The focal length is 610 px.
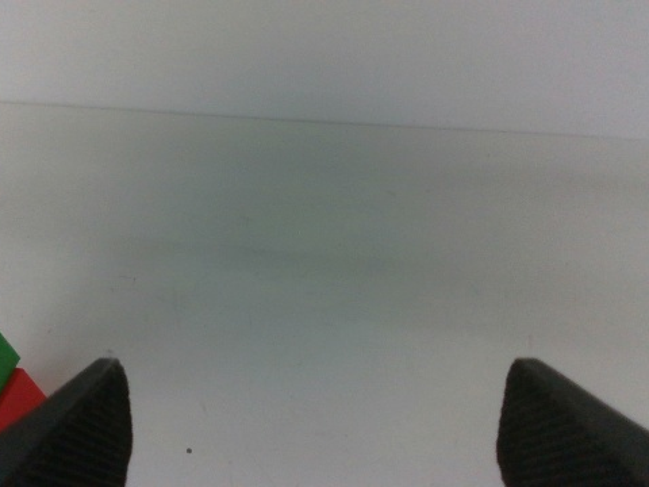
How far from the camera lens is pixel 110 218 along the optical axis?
533 millimetres

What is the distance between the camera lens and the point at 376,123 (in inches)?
24.09

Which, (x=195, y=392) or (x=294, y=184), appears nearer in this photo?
(x=195, y=392)

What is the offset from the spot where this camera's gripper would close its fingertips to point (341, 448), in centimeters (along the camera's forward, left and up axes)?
(27.6, -1.3, -9.9)

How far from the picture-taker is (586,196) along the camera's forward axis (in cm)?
54.2

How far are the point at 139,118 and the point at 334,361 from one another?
352 mm

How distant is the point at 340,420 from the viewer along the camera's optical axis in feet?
1.335

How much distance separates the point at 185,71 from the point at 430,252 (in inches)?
11.61

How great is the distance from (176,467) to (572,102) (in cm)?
45.2

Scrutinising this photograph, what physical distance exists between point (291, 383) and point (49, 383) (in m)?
0.173

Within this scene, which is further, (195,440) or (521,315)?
(521,315)

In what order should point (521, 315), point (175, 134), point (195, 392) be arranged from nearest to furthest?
point (195, 392), point (521, 315), point (175, 134)

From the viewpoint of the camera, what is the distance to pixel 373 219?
20.81 inches

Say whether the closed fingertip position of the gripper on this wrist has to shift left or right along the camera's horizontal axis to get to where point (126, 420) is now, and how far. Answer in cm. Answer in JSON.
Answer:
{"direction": "left", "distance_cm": 3.5}

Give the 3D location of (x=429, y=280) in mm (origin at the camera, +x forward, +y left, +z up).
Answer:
(484, -81, -29)

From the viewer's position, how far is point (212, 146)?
1.956ft

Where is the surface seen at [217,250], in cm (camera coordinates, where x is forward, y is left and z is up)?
(50.7, 9.0, -0.6)

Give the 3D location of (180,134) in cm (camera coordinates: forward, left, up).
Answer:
(61.0, 14.6, 11.0)

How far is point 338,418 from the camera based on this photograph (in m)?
0.408

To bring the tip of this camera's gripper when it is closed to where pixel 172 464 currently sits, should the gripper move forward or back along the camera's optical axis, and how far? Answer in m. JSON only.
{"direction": "forward", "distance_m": 0.267}

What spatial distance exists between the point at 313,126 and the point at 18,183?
11.48 inches

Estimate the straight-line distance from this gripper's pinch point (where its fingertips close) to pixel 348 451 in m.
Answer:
0.293

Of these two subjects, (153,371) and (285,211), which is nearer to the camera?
(153,371)

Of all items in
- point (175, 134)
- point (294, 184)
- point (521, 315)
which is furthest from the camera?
point (175, 134)

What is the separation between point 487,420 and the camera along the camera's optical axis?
40.8cm

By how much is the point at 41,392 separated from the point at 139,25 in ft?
1.137

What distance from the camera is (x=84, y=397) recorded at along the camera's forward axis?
0.309 feet
